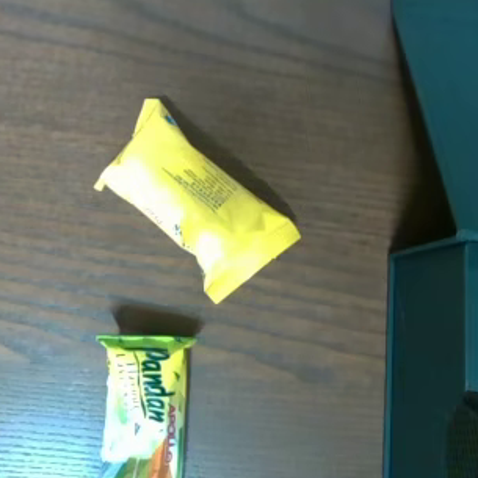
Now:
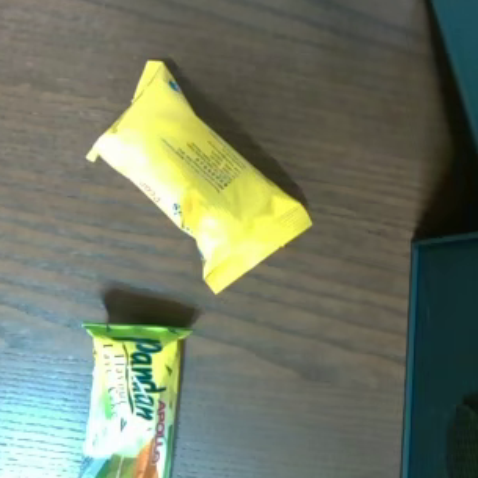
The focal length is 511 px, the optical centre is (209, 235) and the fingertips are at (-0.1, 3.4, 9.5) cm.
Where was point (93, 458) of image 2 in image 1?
[110, 462]
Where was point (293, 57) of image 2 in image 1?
[276, 89]
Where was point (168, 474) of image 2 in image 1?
[180, 475]
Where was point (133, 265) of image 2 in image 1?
[141, 283]
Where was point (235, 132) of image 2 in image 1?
[227, 158]
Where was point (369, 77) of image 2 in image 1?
[345, 103]
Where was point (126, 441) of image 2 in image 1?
[140, 443]
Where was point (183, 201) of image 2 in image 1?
[182, 222]
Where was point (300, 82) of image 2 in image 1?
[283, 110]
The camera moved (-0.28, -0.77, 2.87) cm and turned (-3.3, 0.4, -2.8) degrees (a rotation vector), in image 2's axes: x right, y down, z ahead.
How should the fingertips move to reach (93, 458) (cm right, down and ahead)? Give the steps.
Same point in image 1: (110, 462)
Lens distortion: small
Without the rotation = (110, 462) rotated by (3.3, -0.4, 2.8) degrees = (99, 423)
Parallax in y = 423 - 458 = -35 px
Pixels from centre = 423 - 235 = 188 px
Depth = (focal length * move down - pixels from centre * move ahead) / parallax = (511 * (-0.77) - 188 * 2.87) / (-35) = (-393.47 - 539.56) / (-35) = -933.03 / (-35) = 26.7 cm
Right of the camera = (x - centre x) * depth / focal length = (93 - 209) * 26.7 / 511 = -6.1 cm
Down from the camera = (y - centre y) * depth / focal length = (458 - 235) * 26.7 / 511 = 11.7 cm
From the fingertips = (right, down, depth) - fingertips = (-6.1, 11.7, 26.7) - (-0.1, 3.4, 9.5) = (-6.0, 8.3, 17.2) cm
Would closing now pinch that exact spot? no
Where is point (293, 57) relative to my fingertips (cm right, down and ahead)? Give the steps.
Same point in image 1: (276, 89)
Lens distortion: small
Without the rotation = (276, 89) rotated by (3.3, -0.4, 2.8) degrees = (281, 60)
Parallax in x = 281 - 293 = -12 px
Pixels from centre = 281 - 209 = 72 px
Depth = (focal length * move right - pixels from centre * move ahead) / parallax = (511 * (-0.28) - 72 * 2.87) / (-12) = (-143.08 - 206.64) / (-12) = -349.72 / (-12) = 29.1 cm
Right of the camera = (x - centre x) * depth / focal length = (293 - 209) * 29.1 / 511 = 4.8 cm
Down from the camera = (y - centre y) * depth / focal length = (57 - 235) * 29.1 / 511 = -10.1 cm
From the fingertips = (right, down, depth) - fingertips = (4.8, -10.1, 29.1) - (-0.1, 3.4, 9.5) = (4.9, -13.5, 19.6) cm
Would closing now pinch that exact spot? no
